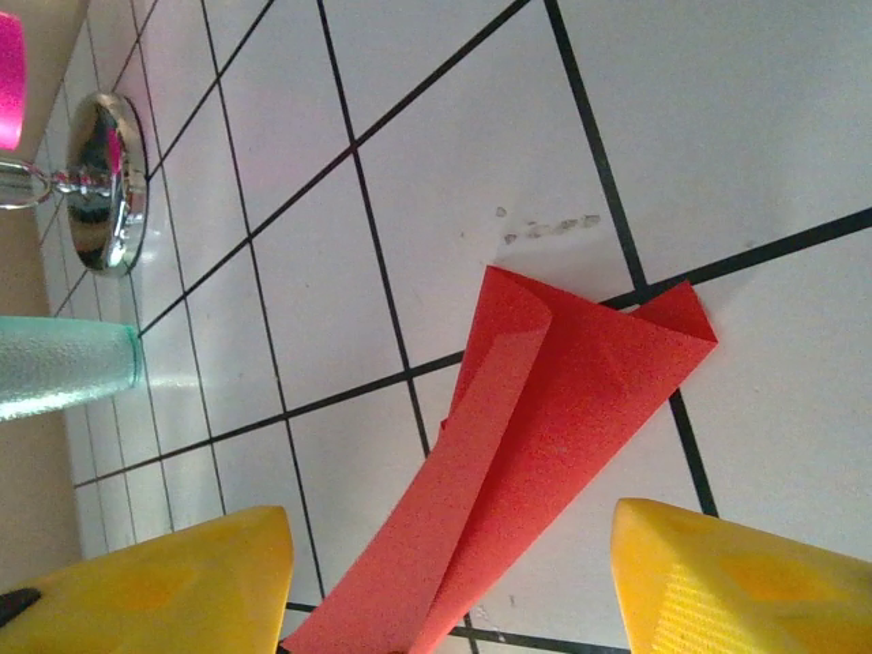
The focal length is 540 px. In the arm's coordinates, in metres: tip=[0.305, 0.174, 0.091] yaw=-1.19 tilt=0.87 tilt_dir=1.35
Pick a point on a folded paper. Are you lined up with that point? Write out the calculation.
Folded paper: pixel (557, 410)
Where the gripper would land if lowered straight down: (647, 449)
Offset right in the image ≈ -0.018 m
Offset up in the image ≈ 0.012 m
Image right, in the arm's axes = (cos(yaw), sin(yaw)) = (cos(-1.19), sin(-1.19)) = (0.372, -0.928)
Image up, in the arm's axes = (-sin(yaw), cos(yaw)) = (0.928, 0.372)
Move = offset right × image right + offset up × image up = -0.018 × (0.372, -0.928) + 0.012 × (0.928, 0.372) = (0.004, 0.021) m
New position = tip + move = (0.305, 0.174) + (0.004, 0.021) = (0.309, 0.195) m
Length of the move = √(0.004² + 0.021²) = 0.021 m
Lined up (within 0.02 m)? 0.021 ≥ 0.02, so no
